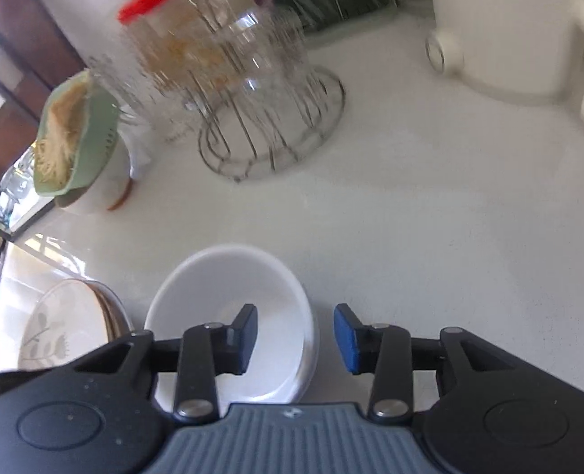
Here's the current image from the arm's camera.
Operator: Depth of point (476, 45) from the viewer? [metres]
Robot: 0.221 metres
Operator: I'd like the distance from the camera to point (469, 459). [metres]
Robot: 0.039 metres
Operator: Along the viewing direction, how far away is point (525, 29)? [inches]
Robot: 6.8 inches
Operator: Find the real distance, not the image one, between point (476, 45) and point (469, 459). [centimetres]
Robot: 30.4 centimetres
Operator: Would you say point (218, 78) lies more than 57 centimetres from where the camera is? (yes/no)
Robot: no
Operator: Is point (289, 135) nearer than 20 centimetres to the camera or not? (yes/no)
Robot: no
